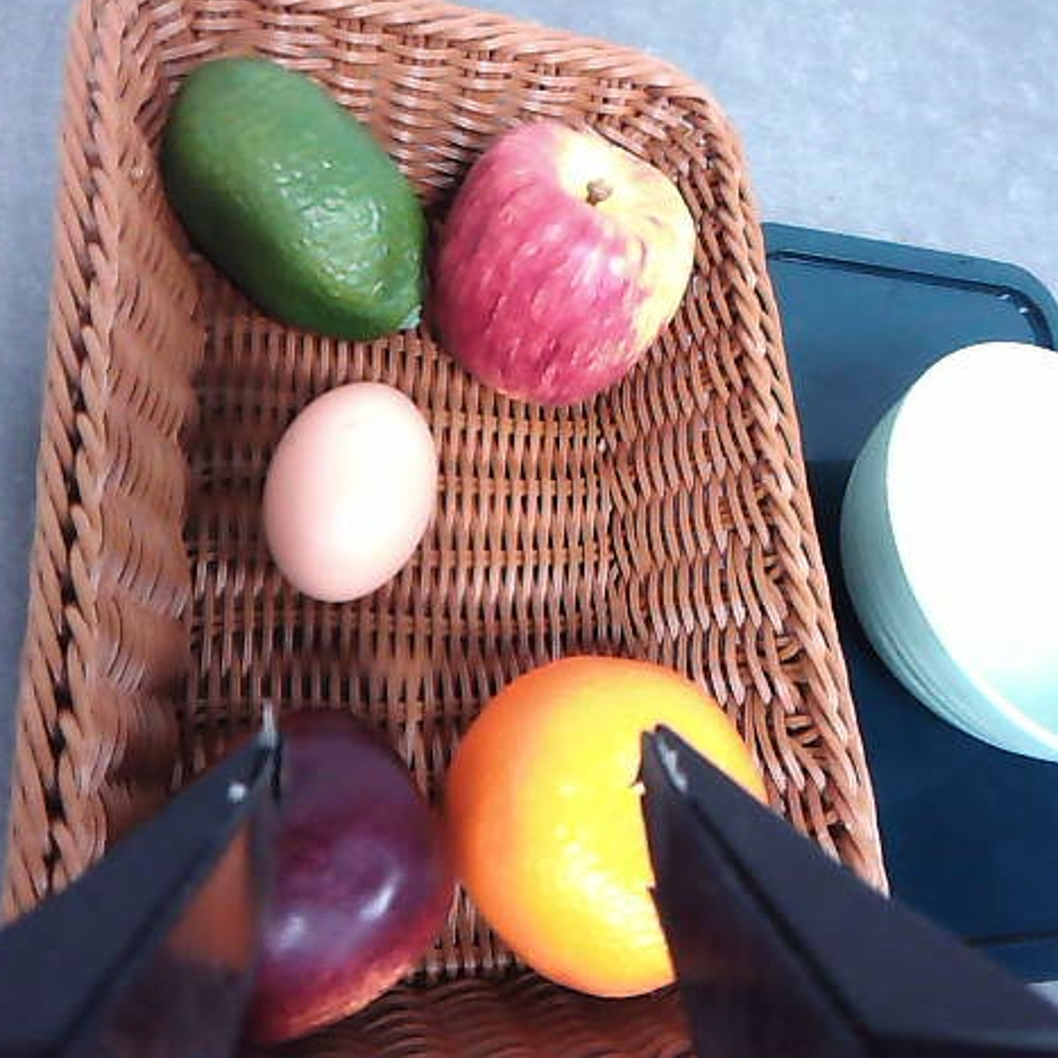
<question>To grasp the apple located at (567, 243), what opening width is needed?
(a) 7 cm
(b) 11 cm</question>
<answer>(a)</answer>
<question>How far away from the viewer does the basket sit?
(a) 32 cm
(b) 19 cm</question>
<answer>(a)</answer>
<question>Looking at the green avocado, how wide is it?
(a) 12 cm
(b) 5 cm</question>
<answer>(b)</answer>
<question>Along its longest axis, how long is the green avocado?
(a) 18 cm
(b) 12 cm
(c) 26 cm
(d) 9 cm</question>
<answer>(d)</answer>
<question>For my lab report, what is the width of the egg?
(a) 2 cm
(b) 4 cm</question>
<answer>(b)</answer>
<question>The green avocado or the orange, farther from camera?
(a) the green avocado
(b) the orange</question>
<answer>(a)</answer>
